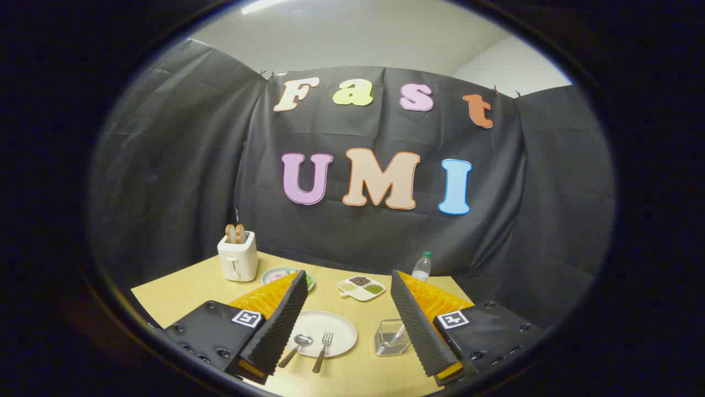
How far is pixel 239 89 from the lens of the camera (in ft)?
2.305

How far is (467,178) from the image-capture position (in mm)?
785

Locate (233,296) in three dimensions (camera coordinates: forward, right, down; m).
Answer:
(0.416, -0.406, 0.344)

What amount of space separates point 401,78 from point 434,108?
0.973 feet

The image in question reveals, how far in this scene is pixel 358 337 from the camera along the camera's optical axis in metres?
0.356

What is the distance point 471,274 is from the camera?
0.806 metres

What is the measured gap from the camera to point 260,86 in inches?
31.82

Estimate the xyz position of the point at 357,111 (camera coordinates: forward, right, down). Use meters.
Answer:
(0.828, 0.006, -0.569)

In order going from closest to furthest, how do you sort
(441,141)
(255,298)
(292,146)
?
(255,298) → (441,141) → (292,146)

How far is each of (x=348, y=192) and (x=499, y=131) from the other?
0.997m

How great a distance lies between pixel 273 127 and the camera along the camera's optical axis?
885mm

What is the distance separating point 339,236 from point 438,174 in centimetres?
60.2

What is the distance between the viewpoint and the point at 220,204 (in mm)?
820

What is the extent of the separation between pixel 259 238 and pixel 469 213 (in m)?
1.167

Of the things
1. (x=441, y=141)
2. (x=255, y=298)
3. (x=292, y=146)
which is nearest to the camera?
(x=255, y=298)

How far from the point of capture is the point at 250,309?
72 mm

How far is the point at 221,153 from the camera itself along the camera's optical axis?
767 millimetres

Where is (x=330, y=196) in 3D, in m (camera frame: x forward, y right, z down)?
(0.878, -0.127, -0.055)

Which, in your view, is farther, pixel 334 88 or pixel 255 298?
pixel 334 88

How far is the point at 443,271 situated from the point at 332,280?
58.0 cm

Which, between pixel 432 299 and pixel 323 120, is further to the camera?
pixel 323 120

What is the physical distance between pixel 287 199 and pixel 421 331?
0.934 meters

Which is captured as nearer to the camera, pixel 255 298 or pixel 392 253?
pixel 255 298
